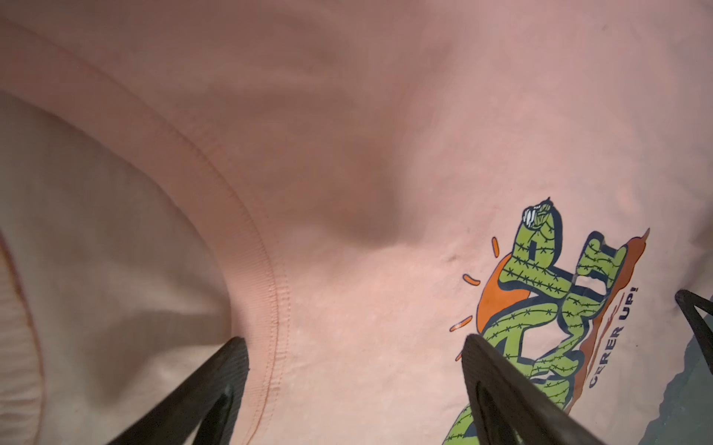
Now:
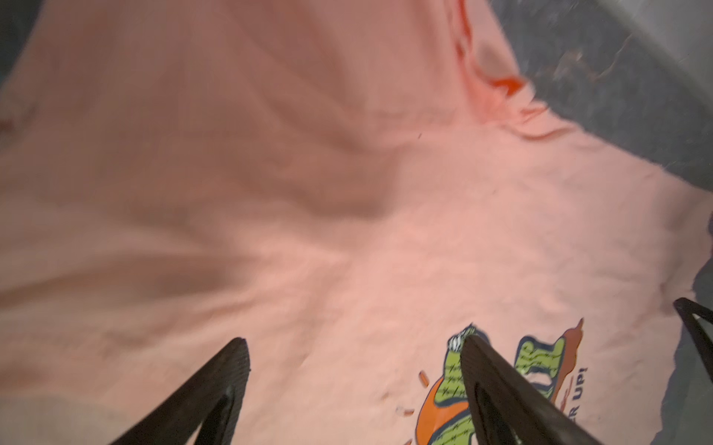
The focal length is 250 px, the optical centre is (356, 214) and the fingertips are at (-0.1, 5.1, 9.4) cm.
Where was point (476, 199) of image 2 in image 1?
[585, 29]
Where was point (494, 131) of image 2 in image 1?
out of view
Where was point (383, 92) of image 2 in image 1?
out of view
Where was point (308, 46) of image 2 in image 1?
out of view
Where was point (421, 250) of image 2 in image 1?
[516, 80]
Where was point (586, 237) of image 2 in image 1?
[676, 129]
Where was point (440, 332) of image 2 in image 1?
[519, 196]
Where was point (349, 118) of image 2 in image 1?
out of view
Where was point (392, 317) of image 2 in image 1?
[474, 159]
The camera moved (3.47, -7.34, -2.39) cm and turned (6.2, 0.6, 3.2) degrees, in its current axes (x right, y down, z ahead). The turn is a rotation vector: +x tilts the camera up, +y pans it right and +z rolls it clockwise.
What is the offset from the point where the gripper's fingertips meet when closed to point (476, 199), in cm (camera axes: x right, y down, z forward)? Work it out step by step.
Same point in image 1: (585, 29)
Lens distortion: small
Corrected for the turn = (585, 29) rotated by (-6.2, -0.6, -3.2) degrees = (555, 58)
Shift in y = 58 - 199 = -141 px
Pixels from centre = 58 - 214 = -156 px
Depth = (focal length · move down - pixels from centre · move ahead) / shift = (250 · (-7.34) - (-156) · (-2.39)) / (-141) = (-1835 - 372.84) / (-141) = -2207.84 / (-141) = 15.7 cm
Right of the camera ≈ 7.6 cm
Down from the camera ≈ -0.8 cm
From the fingertips = (right, down, depth) - fingertips = (7.6, -0.8, 15.7) - (-0.1, 5.1, 9.4) = (7.7, -5.9, 6.3) cm
Between the fingers? no
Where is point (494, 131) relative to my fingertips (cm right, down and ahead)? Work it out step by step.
Same point in image 1: out of view, so can't triangulate
Depth ≈ 16.4 cm
Right of the camera ≈ 9.1 cm
Down from the camera ≈ -5.1 cm
From the fingertips = (right, down, depth) - fingertips = (9.1, -5.1, 16.4) - (-0.1, 5.1, 9.4) = (9.2, -10.2, 7.0) cm
Between the fingers? no
